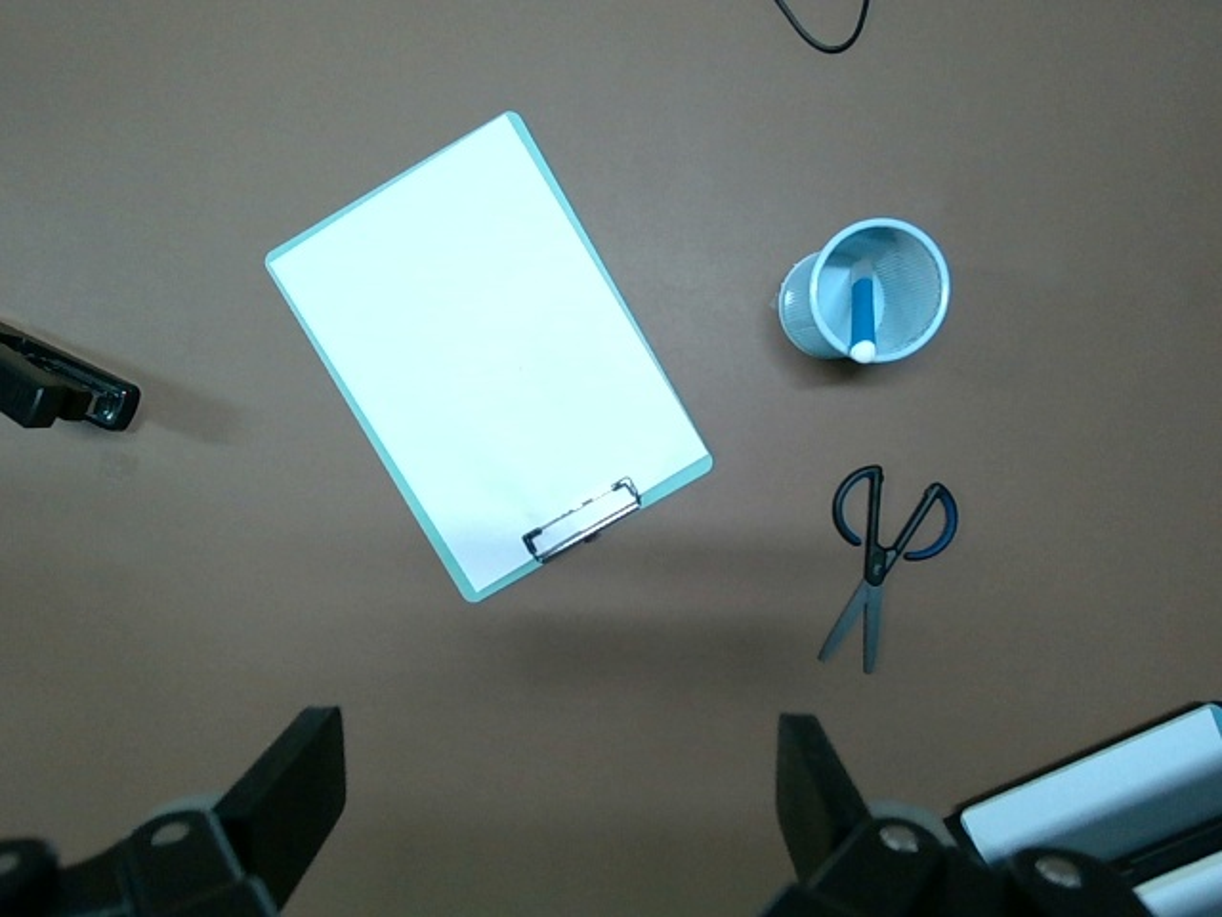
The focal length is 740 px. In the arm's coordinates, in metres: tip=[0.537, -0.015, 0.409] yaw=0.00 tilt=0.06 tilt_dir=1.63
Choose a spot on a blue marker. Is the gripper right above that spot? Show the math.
Blue marker: at (863, 348)
Where the gripper would land: (598, 510)
Offset right in the image ≈ 0.166 m
Offset up in the image ≈ 0.110 m
Image right, in the arm's axes = (cos(yaw), sin(yaw)) = (cos(0.00), sin(0.00)) = (1.000, 0.000)
Image up, in the arm's axes = (-sin(yaw), cos(yaw)) = (0.000, 1.000)
Move = offset right * image right + offset up * image up = 0.166 * (1.000, 0.000) + 0.110 * (0.000, 1.000) = (0.166, 0.110) m
Target = tip + move = (0.537, -0.015) + (0.166, 0.110) = (0.703, 0.095) m
Length of the move = sqrt(0.166^2 + 0.110^2) = 0.199 m
Lined up (within 0.02 m)? 0.199 >= 0.02, so no
